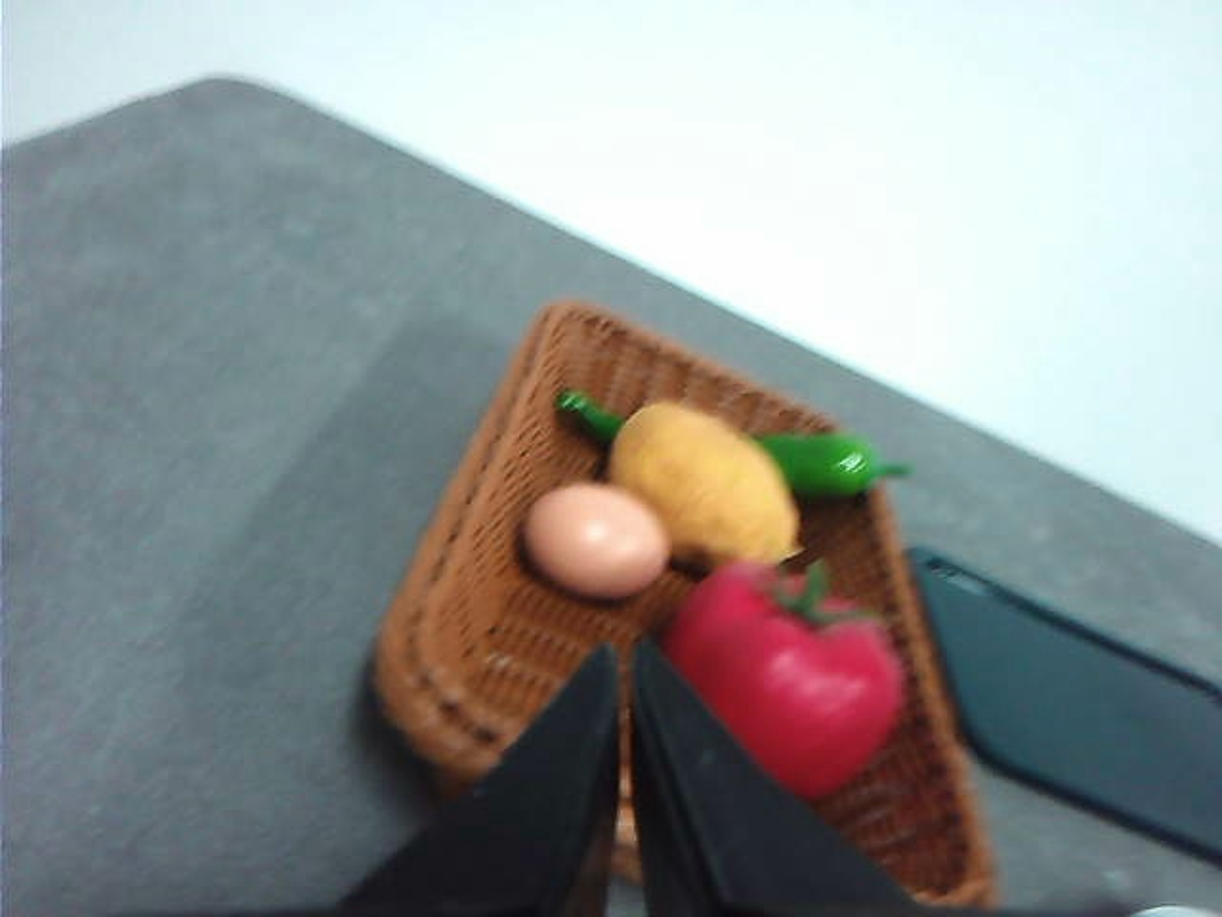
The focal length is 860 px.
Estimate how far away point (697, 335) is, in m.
0.671
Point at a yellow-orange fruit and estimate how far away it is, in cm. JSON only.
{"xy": [703, 478], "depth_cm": 36.6}
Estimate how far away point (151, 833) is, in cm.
22.3
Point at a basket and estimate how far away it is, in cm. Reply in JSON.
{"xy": [478, 633], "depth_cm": 30.0}
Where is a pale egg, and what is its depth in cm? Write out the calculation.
Pixel: (598, 539)
Opposite edges: (530, 506), (659, 577)
Size in the image = √((659 - 530)² + (577 - 506)²) = 147 px
Actual size ≈ 5.9 cm
Distance from the camera = focal length × actual size / size in the image = 860 × 5.9 / 147 = 34.5 cm
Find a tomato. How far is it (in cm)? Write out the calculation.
Pixel: (785, 681)
Opposite edges: (705, 579), (877, 750)
Size in the image = √((877 - 705)² + (750 - 579)²) = 243 px
Actual size ≈ 7.8 cm
Distance from the camera = focal length × actual size / size in the image = 860 × 7.8 / 243 = 27.6 cm
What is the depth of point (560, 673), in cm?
31.5
